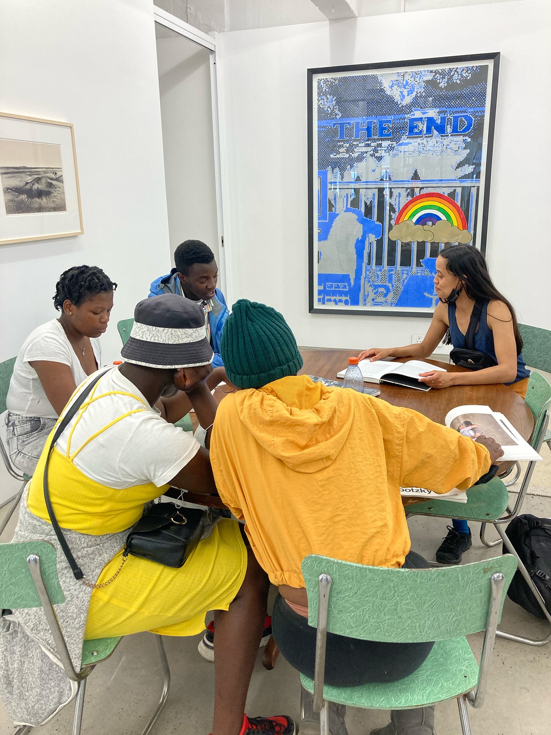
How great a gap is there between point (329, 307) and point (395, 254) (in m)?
0.75

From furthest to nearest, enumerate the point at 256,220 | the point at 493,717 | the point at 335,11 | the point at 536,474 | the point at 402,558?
the point at 256,220
the point at 335,11
the point at 536,474
the point at 493,717
the point at 402,558

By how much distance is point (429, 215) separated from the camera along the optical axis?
15.0ft

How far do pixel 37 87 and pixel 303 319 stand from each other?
298cm

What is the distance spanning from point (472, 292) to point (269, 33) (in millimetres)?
3477

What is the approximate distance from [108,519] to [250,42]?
4.63 m

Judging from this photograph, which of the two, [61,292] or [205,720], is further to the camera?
[61,292]

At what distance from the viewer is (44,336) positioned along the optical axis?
6.84ft

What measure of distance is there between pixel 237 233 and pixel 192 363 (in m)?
4.05

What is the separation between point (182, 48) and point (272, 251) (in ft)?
6.57

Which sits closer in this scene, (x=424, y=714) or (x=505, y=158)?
(x=424, y=714)

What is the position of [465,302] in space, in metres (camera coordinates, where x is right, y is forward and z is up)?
(0.84, 2.43, 0.29)

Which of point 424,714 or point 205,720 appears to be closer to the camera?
point 424,714

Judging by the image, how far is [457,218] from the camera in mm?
4516

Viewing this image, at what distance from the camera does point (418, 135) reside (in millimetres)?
4434

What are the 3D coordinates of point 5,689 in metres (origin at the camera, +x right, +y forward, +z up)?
(-0.64, 1.29, -0.76)

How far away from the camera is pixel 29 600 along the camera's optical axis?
1135 mm

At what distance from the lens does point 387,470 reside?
46.7 inches

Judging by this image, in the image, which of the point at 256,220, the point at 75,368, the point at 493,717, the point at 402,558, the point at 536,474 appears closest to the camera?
the point at 402,558

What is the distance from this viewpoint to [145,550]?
1311 millimetres

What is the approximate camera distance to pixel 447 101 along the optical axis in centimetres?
430

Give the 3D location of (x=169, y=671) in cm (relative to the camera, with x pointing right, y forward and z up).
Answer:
(-35, 179, -100)

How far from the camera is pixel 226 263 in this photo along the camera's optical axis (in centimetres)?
522
